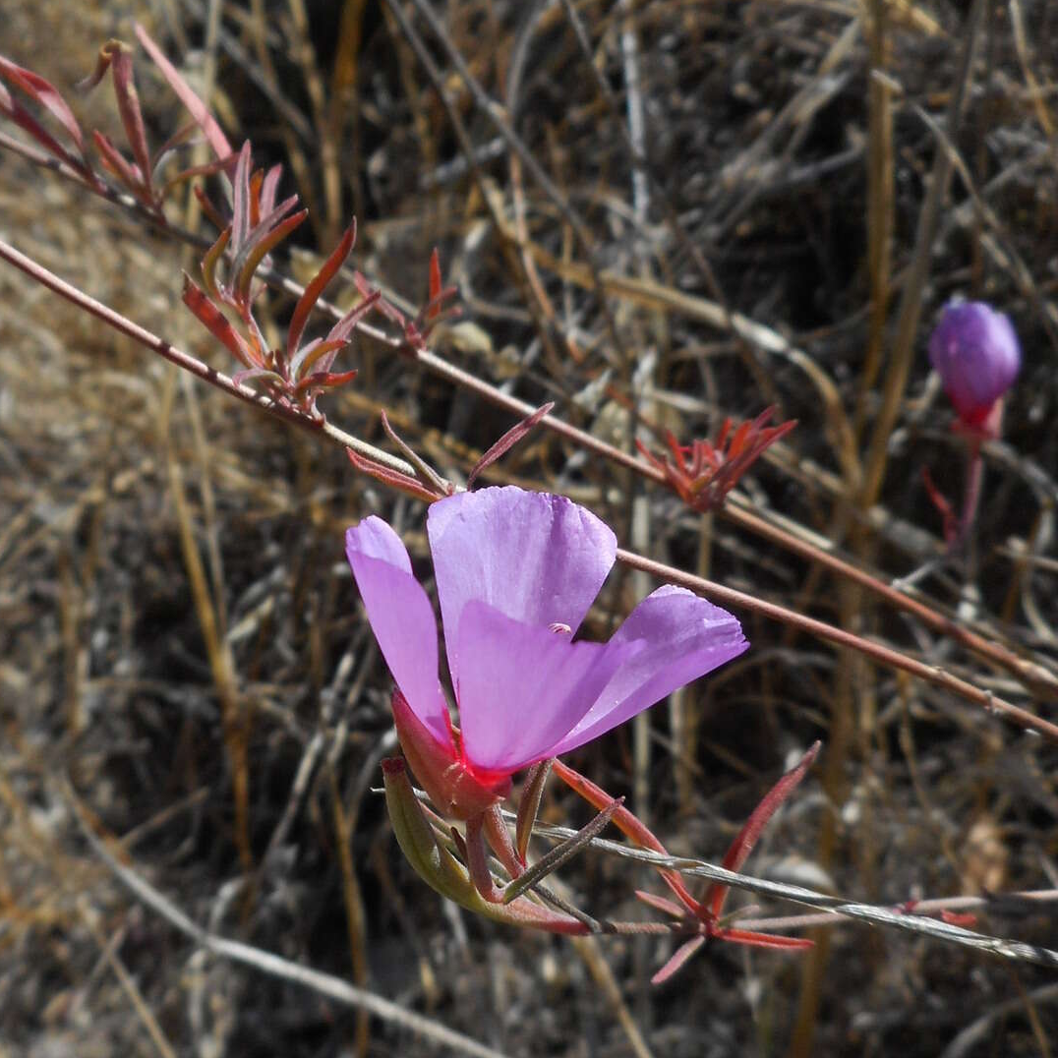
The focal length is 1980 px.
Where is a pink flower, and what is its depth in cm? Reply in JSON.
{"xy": [520, 636], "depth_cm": 17.4}
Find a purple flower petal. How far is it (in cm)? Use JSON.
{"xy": [399, 618], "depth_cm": 17.6}
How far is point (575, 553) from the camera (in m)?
0.19
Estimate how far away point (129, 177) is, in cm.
22.2
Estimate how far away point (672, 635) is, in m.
0.18
